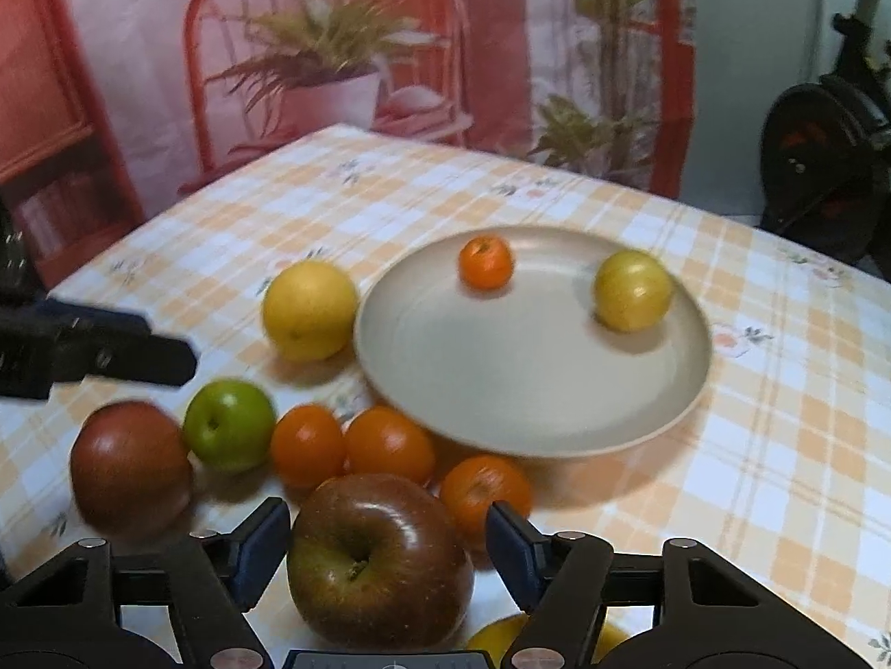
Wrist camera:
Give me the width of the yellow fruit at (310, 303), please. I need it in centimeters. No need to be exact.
Approx. 5 centimeters
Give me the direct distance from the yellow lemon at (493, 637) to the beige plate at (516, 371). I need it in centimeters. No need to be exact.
Approx. 17 centimeters
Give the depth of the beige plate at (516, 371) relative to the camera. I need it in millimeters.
Approx. 267 millimeters
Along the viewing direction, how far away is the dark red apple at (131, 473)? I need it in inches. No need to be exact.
Approx. 8 inches
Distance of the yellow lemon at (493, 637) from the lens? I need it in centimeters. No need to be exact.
Approx. 13 centimeters
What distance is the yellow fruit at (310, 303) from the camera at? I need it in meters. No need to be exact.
Approx. 0.26 meters
